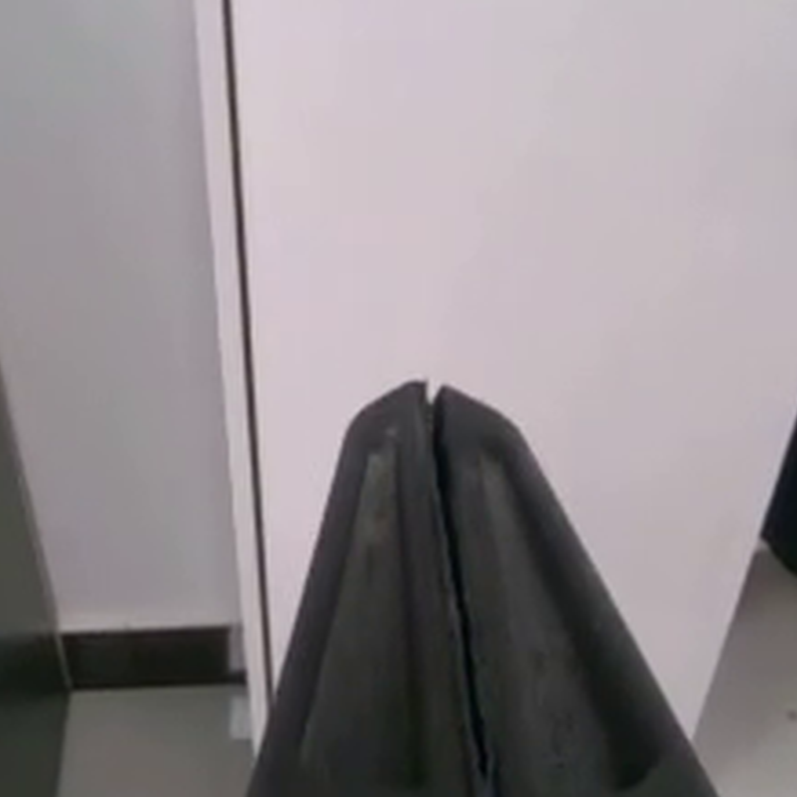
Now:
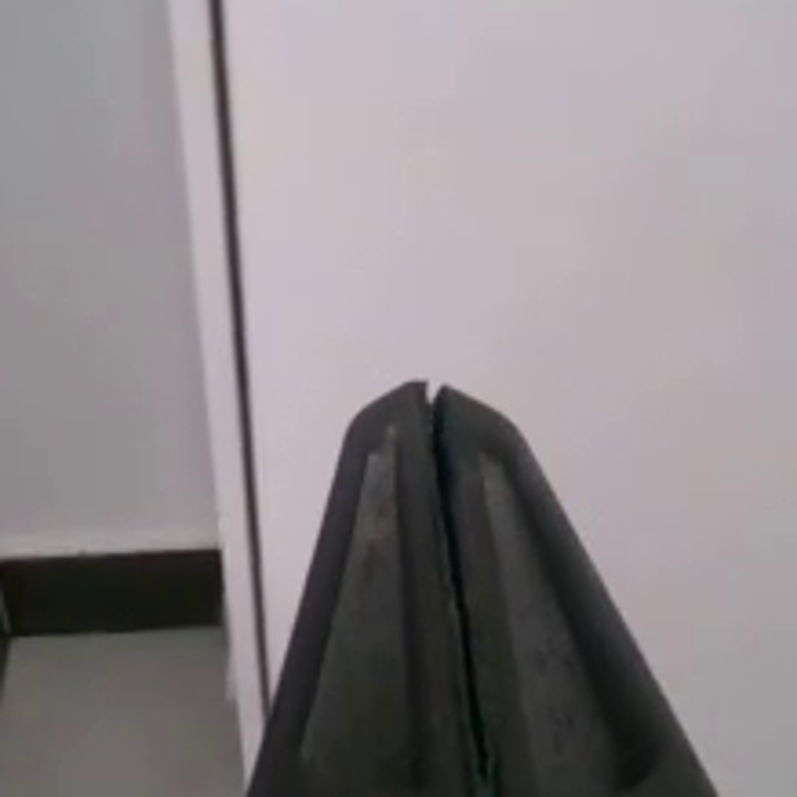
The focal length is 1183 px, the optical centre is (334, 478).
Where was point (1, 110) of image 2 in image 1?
[81, 321]
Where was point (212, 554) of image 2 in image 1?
[229, 628]
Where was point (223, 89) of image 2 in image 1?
[252, 417]
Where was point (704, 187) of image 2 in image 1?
[547, 463]
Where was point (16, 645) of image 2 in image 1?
[75, 697]
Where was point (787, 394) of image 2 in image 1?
[614, 575]
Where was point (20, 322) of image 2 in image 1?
[87, 462]
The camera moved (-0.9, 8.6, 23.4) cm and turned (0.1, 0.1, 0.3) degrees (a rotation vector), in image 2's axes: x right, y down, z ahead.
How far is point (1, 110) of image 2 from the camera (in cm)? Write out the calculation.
Same point in image 1: (81, 321)
Lens distortion: small
Corrected for the turn = (81, 321) rotated by (-0.1, -0.1, -0.3) degrees = (78, 324)
Shift in y = 324 - 110 = 214 px
Pixels from centre = 324 - 478 = -154 px
Depth = (focal length * move down - pixels from centre * move ahead) / shift = (1183 * 8.6 - (-154) * 23.4) / 214 = (10173.8 - (-3603.6)) / 214 = 13777.4 / 214 = 64.4 cm
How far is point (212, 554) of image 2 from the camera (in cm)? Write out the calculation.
Same point in image 1: (229, 628)
Lens distortion: small
Corrected for the turn = (229, 628) rotated by (-0.1, -0.1, -0.3) degrees = (228, 631)
Shift in y = 631 - 554 = 77 px
Pixels from centre = 631 - 478 = 153 px
Depth = (focal length * move down - pixels from centre * move ahead) / shift = (1183 * 8.6 - 153 * 23.4) / 77 = (10173.8 - 3580.2) / 77 = 6593.6 / 77 = 85.6 cm
